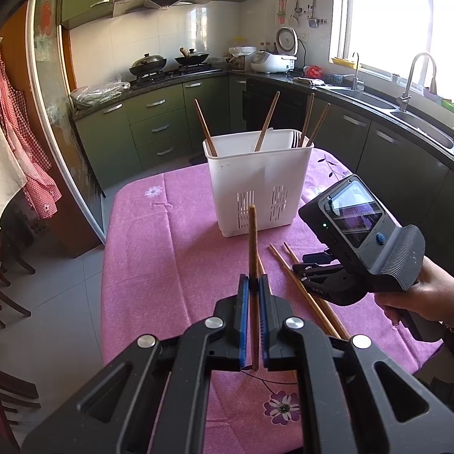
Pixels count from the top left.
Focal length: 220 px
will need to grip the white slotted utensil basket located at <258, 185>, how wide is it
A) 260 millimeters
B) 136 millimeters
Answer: B)
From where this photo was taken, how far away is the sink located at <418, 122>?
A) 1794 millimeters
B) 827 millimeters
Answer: B)
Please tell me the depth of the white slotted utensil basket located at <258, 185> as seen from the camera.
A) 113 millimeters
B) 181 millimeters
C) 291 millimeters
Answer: C)
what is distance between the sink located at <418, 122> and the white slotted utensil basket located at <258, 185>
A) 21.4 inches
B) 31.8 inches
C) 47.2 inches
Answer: C)
